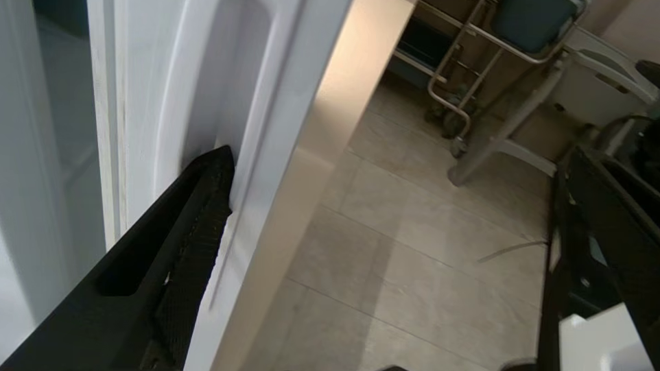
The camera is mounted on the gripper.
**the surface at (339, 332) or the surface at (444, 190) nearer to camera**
The surface at (339, 332), I think.

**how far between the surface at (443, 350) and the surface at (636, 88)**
Best guess: 1.06 m.

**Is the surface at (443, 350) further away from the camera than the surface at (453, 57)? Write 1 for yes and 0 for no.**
0

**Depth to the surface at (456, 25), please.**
Close to 1.62 m.

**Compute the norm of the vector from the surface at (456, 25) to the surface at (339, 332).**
Around 1.15 m.

